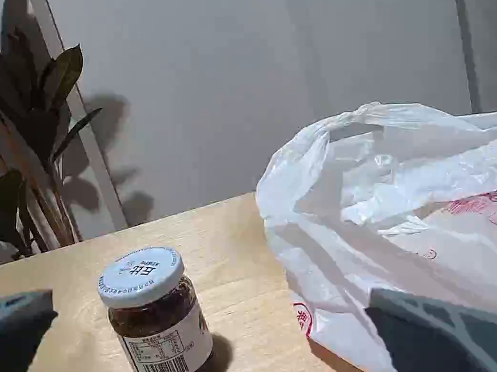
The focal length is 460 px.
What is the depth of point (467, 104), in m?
1.563
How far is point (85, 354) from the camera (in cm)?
37.1
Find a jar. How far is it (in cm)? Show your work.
Pixel: (145, 289)
Opposite edges: (119, 341), (200, 311)
Size in pixels = √((200 - 119)² + (341 - 311)²) = 86 px
Actual size ≈ 5.3 cm
Depth = focal length · actual size / size in pixels = 460 · 5.3 / 86 = 28.3 cm
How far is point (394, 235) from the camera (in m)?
0.387
